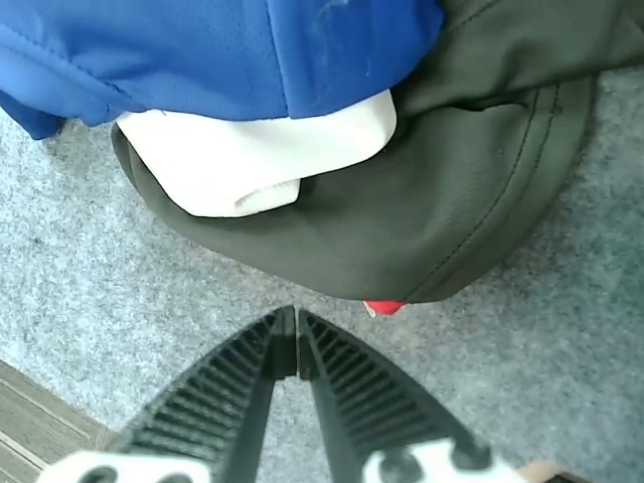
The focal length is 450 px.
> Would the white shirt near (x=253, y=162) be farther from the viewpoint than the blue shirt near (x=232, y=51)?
yes
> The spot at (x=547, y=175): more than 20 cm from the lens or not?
no
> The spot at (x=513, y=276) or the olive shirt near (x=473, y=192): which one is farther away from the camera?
the spot at (x=513, y=276)
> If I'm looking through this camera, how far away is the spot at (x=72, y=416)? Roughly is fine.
about 118 cm
